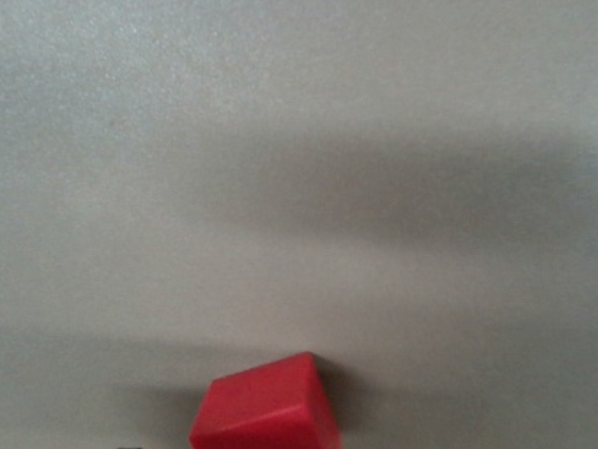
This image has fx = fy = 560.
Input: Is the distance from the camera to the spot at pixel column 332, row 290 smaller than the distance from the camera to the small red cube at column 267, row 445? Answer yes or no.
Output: no
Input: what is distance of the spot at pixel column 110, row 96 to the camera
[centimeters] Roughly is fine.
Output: approximately 18 cm
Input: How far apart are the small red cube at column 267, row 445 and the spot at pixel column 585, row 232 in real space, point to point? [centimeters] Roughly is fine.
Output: approximately 12 cm
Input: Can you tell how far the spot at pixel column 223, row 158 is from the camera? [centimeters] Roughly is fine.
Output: approximately 18 cm
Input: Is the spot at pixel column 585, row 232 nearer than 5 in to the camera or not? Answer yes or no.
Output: no
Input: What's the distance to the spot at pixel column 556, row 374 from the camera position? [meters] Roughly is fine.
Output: approximately 0.18 m
